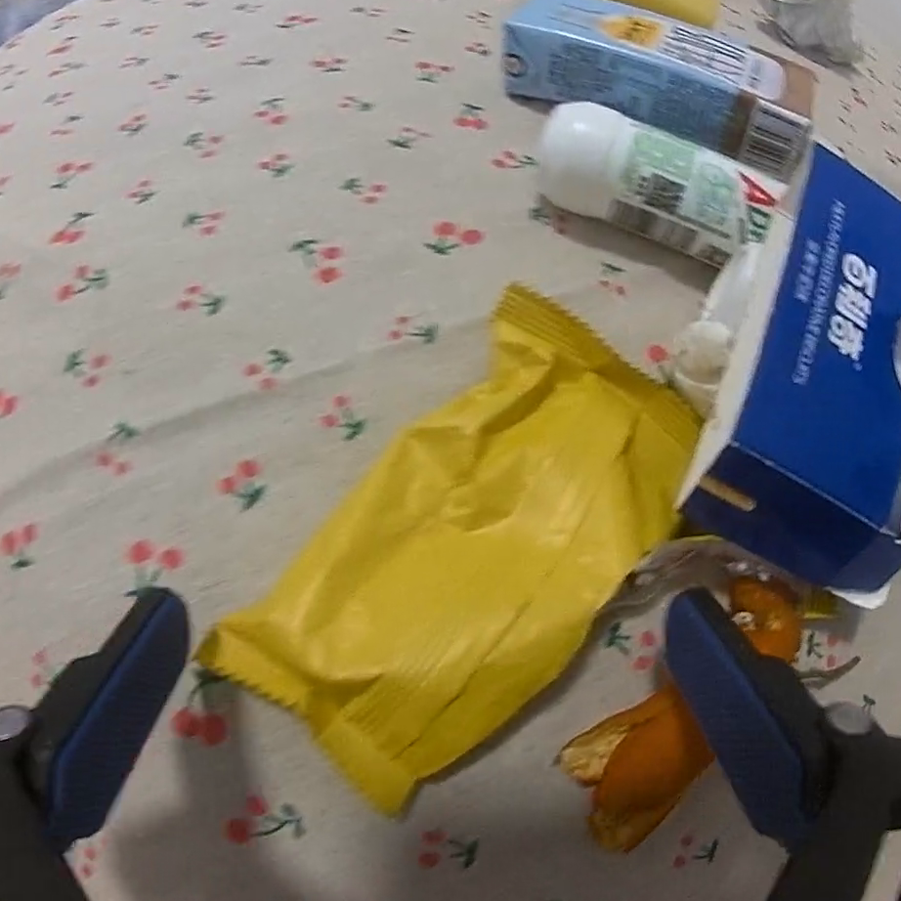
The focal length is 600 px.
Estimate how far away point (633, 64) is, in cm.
17.5
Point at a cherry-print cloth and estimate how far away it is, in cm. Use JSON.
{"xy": [218, 228], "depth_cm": 17.5}
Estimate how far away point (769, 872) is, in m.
0.106
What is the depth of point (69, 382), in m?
0.150
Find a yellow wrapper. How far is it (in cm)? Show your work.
Position in the image: (447, 593)
Edges: (371, 470), (578, 648)
Size in the image = sqrt((578 - 371)**2 + (648 - 470)**2) = 273 px
Physical size ~ 5.8 cm
Distance = focal length * physical size / size in the image = 600 * 5.8 / 273 = 12.7 cm
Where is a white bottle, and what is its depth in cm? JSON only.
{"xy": [653, 183], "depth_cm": 15.9}
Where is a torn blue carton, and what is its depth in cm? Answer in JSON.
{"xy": [810, 448], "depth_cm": 10.8}
